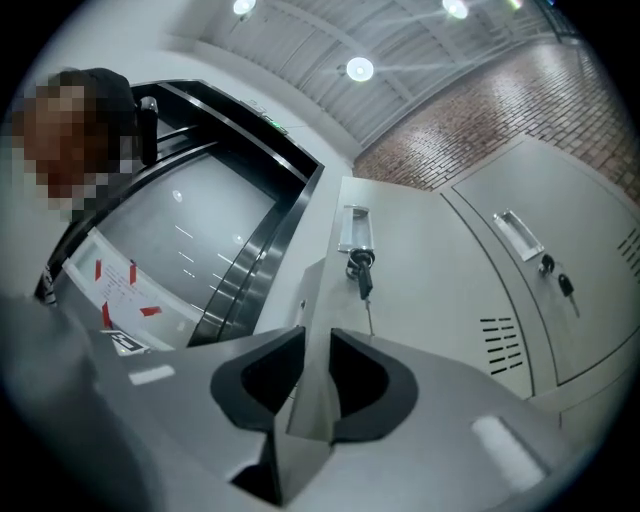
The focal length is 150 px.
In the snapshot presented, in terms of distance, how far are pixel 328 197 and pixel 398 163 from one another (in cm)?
93.5

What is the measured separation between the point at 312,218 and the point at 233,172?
2.349 feet

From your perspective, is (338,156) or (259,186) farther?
(338,156)

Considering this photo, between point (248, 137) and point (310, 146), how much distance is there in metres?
1.282

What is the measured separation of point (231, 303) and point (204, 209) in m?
0.553

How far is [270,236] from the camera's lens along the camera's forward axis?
92.4 centimetres

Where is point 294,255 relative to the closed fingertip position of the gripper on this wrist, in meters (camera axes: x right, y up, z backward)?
(-0.120, 0.047, -0.638)

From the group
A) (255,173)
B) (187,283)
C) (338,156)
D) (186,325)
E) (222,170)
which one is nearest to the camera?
(186,325)

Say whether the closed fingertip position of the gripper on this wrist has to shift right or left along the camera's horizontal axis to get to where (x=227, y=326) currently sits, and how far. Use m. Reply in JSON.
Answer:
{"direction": "left", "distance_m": 0.380}

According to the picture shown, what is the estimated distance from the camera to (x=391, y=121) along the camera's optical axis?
8.136 ft

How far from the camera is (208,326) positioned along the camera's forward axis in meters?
0.505

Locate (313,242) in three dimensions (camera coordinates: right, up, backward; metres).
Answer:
(-0.038, 0.069, -0.888)

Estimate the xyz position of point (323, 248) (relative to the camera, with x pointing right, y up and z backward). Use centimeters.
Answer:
(2.2, 3.5, -92.2)

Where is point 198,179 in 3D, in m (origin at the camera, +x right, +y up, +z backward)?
(-0.781, 0.482, -0.759)

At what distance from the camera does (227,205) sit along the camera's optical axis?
83.0 cm

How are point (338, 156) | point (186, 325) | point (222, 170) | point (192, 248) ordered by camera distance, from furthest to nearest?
1. point (338, 156)
2. point (222, 170)
3. point (192, 248)
4. point (186, 325)

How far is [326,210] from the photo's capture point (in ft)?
3.910

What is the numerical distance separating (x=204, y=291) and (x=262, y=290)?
0.304 metres

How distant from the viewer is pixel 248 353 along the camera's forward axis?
60 mm

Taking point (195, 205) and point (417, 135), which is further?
point (417, 135)

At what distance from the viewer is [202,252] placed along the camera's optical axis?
2.061ft

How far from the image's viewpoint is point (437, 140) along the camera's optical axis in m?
1.063

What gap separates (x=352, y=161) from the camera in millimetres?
3033

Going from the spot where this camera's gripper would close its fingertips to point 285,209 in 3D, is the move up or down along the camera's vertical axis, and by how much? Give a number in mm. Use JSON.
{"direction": "up", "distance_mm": 379}

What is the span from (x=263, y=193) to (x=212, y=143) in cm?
56.4

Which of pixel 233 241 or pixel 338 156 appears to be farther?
pixel 338 156

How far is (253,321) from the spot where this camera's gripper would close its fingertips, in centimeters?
44.1
